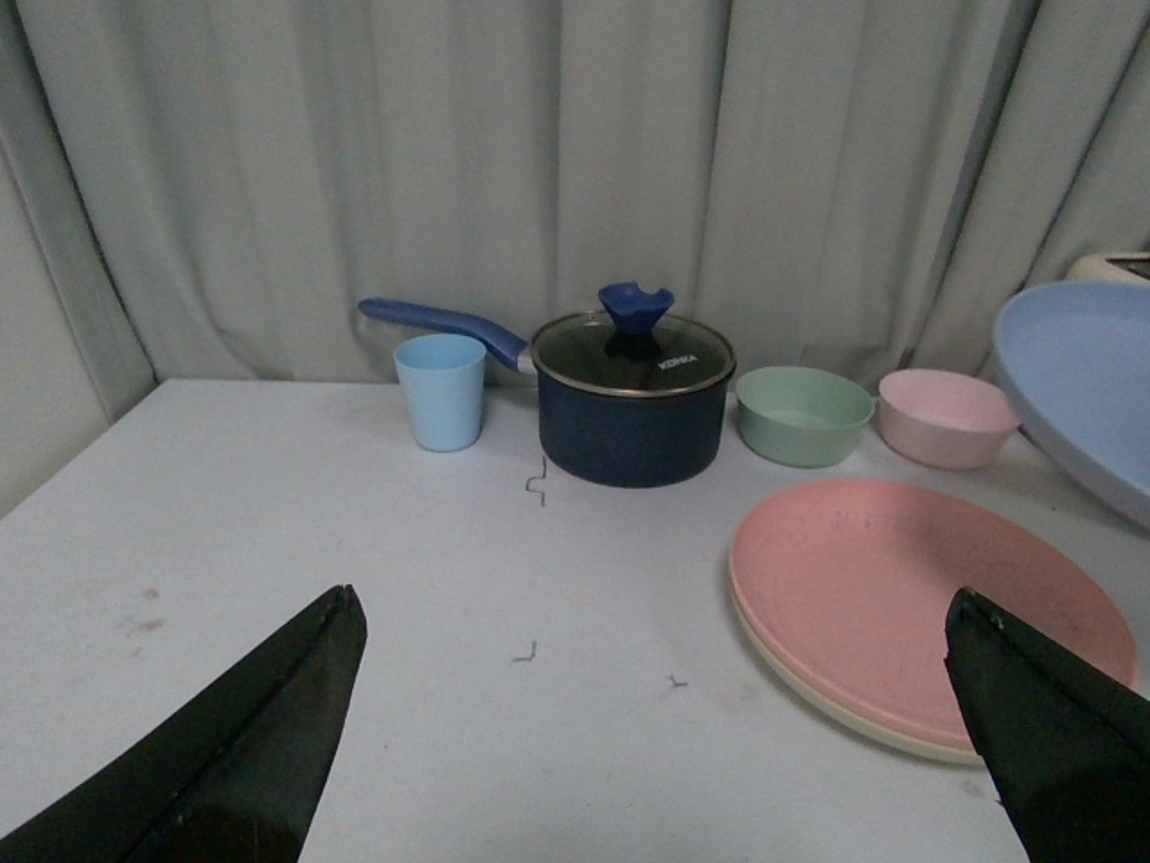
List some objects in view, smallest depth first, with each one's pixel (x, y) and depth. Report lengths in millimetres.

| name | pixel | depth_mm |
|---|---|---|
| pink plate | [845, 588] | 470 |
| dark blue pot | [619, 441] | 555 |
| light blue cup | [441, 376] | 576 |
| pink bowl | [944, 419] | 679 |
| green bowl | [796, 418] | 684 |

